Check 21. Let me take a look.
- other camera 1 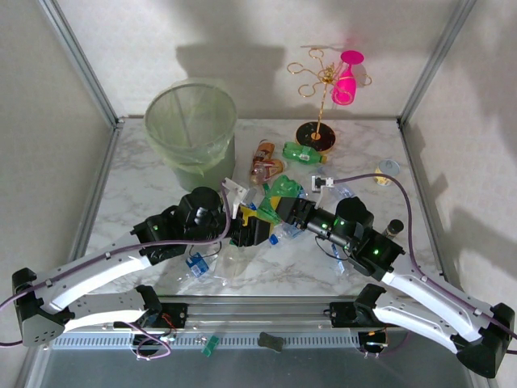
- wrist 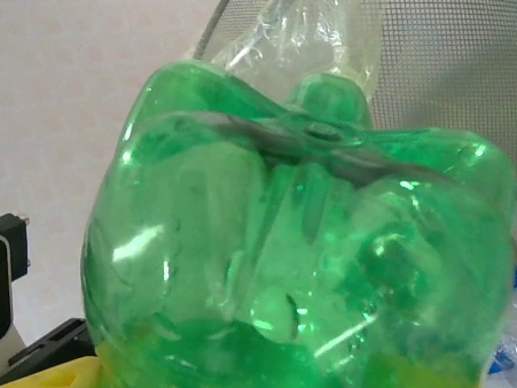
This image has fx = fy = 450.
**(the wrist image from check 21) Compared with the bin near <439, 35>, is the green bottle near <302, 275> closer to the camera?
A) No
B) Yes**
B

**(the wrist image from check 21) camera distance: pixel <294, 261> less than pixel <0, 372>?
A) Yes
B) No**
A

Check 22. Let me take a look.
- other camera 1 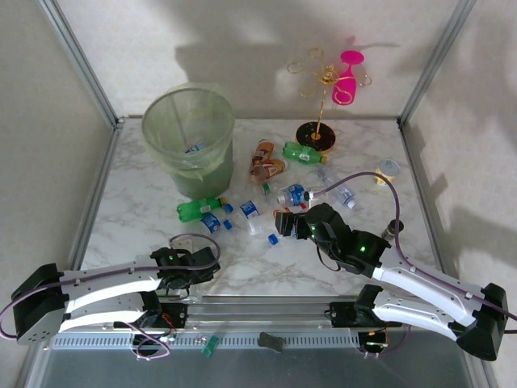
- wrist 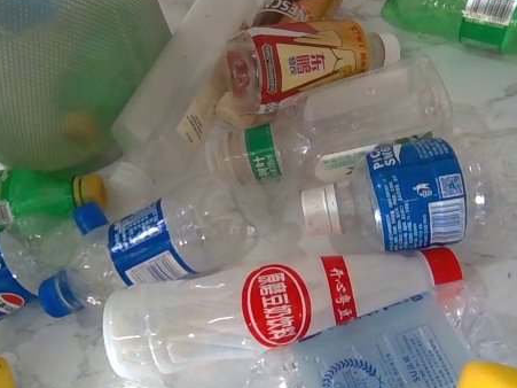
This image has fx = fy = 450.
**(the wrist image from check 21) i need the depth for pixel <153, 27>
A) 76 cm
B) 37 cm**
A

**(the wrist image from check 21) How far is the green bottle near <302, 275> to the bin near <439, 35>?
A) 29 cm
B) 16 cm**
A

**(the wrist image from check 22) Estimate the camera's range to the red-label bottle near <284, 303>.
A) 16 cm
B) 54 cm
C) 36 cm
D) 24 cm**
D

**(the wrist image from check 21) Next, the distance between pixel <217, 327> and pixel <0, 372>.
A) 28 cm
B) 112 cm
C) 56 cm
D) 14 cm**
D

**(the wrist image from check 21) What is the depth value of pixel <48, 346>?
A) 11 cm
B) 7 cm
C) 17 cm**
C

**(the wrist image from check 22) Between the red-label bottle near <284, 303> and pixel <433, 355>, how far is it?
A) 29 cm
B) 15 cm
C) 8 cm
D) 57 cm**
C

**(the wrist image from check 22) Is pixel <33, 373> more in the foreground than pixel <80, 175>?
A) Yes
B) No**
A

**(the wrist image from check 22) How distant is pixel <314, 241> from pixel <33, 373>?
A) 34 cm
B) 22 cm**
B

